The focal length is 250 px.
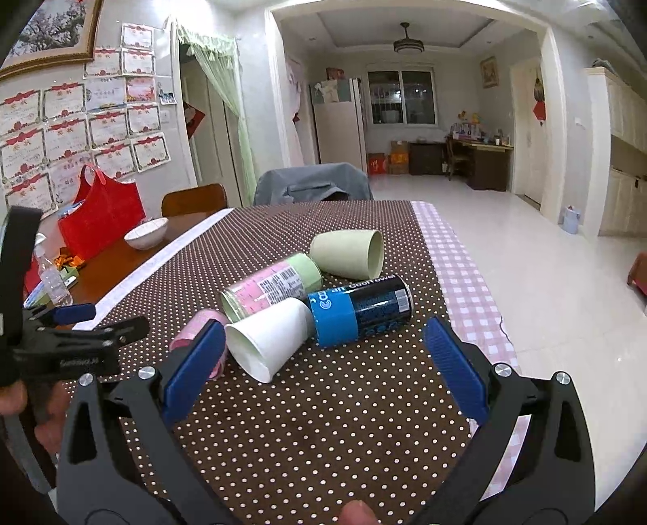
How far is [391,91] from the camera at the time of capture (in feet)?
13.69

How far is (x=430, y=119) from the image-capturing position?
13.925ft

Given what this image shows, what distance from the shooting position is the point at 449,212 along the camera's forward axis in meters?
2.58

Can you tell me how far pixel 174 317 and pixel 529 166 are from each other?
4322mm

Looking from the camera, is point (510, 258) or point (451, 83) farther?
point (451, 83)

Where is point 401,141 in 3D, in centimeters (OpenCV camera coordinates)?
(155.5, -219.9, 456.6)

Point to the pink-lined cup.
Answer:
[198, 323]

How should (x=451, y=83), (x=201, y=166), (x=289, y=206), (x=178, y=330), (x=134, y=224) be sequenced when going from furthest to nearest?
(x=451, y=83)
(x=201, y=166)
(x=134, y=224)
(x=289, y=206)
(x=178, y=330)

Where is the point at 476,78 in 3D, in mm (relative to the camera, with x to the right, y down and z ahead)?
(3065, -3462, 3434)

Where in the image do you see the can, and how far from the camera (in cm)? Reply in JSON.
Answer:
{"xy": [362, 311], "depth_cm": 25.5}

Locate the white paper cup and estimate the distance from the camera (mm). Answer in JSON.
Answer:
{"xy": [269, 335], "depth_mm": 230}

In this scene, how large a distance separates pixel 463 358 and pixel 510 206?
3.51 meters

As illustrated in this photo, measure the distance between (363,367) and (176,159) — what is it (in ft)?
5.63

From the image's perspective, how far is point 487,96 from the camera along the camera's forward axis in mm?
3183

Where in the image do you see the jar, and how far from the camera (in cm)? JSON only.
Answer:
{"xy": [271, 284], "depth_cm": 30.7}

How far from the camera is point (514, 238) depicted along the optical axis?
1881 millimetres

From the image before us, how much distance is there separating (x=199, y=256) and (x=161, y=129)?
126.2 cm

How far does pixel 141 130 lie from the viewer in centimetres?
104.7

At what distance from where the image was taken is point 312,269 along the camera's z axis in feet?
1.13

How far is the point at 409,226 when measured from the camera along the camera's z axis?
555 mm

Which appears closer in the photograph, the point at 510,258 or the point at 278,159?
the point at 510,258
